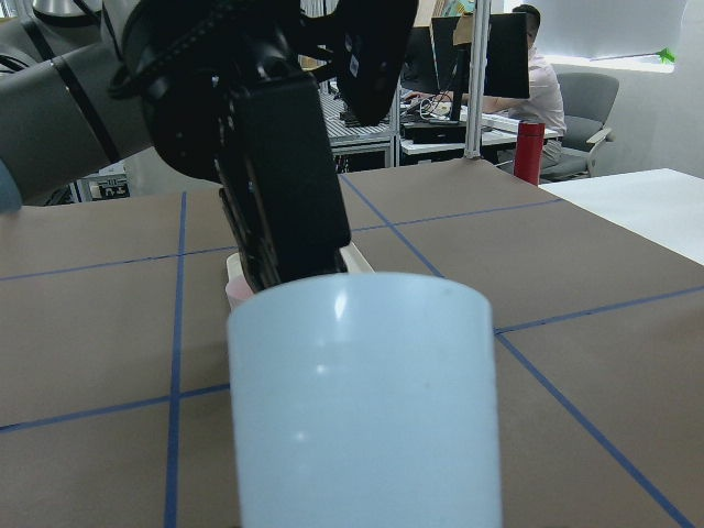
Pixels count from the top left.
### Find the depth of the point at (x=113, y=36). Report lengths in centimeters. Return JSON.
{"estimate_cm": 27.9}

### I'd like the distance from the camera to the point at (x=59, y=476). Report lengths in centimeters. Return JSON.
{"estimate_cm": 47.1}

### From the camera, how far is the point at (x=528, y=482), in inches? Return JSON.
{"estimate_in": 17.5}

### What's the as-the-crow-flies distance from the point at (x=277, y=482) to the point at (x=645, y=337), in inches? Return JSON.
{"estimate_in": 24.6}

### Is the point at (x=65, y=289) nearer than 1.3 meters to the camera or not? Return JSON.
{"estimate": true}

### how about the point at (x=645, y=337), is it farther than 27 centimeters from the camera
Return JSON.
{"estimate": true}

